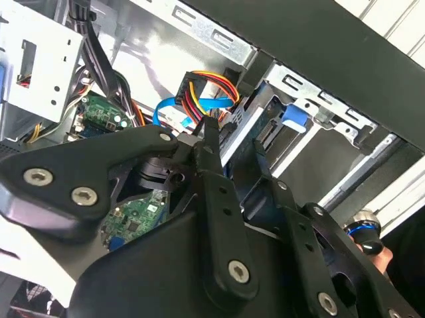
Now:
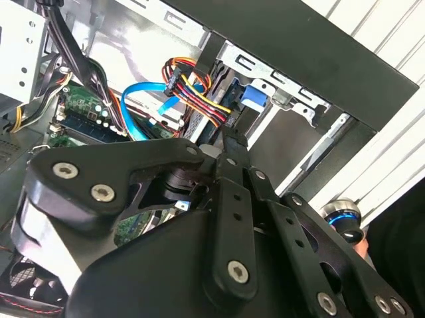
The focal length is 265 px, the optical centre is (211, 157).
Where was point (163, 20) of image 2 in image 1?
[209, 39]
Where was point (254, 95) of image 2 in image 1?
[294, 114]
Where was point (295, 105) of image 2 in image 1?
[337, 124]
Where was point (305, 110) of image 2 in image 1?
[347, 130]
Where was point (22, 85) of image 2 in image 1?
[54, 103]
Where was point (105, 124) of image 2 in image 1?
hidden
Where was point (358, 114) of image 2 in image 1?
[407, 136]
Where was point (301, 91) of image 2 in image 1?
[348, 112]
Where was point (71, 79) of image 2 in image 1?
[91, 90]
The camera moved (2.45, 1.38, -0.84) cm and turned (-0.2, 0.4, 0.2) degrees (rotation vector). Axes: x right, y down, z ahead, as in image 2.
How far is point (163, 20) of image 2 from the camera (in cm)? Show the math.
Same point in image 1: (209, 39)
Lens distortion: small
Corrected for the turn = (209, 39) rotated by (0.2, -0.4, -0.2) degrees = (207, 38)
Shift in x = 207 − 163 = 44 px
Pixels from centre = 207 − 211 = -4 px
Depth = (focal length × move right − pixels from centre × move ahead) / shift = (265 × 2.45 − (-4) × (-0.84)) / 44 = (649.25 − 3.36) / 44 = 645.89 / 44 = 14.7 cm
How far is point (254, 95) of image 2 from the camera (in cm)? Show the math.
Same point in image 1: (294, 114)
Lens distortion: small
Corrected for the turn = (294, 114) rotated by (0.2, -0.4, -0.2) degrees = (292, 113)
Shift in x = 292 − 254 = 38 px
Pixels from centre = 292 − 211 = 81 px
Depth = (focal length × move right − pixels from centre × move ahead) / shift = (265 × 2.45 − 81 × (-0.84)) / 38 = (649.25 − (-68.04)) / 38 = 717.29 / 38 = 18.9 cm
